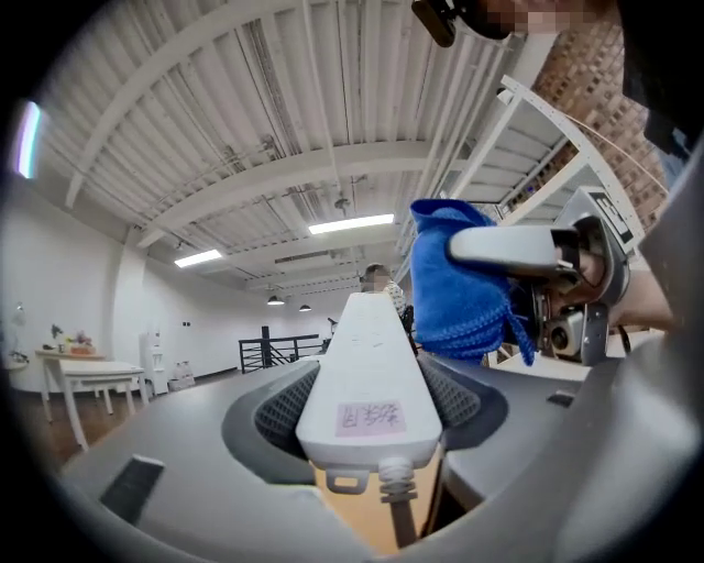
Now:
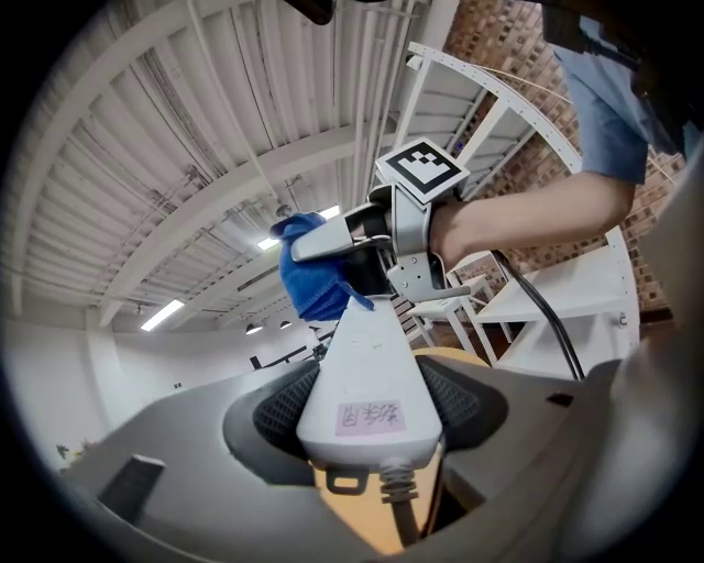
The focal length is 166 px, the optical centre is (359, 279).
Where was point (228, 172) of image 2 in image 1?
[302, 152]
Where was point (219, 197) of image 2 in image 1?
[287, 173]
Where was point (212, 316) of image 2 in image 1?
[243, 276]
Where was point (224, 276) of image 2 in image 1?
[267, 245]
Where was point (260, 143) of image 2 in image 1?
[338, 135]
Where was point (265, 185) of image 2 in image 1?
[333, 175]
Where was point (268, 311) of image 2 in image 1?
[294, 291]
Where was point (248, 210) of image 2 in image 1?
[309, 193]
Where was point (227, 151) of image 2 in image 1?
[306, 133]
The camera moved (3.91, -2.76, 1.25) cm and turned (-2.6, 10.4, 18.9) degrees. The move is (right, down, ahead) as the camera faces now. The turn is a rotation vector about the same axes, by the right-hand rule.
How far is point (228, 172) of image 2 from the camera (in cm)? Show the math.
In image 1: (302, 152)
Lens distortion: too large to triangulate
Depth by eye ≈ 131.5 cm
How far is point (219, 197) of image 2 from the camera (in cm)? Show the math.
In image 1: (287, 173)
Lens distortion: too large to triangulate
Depth by eye ≈ 126.7 cm
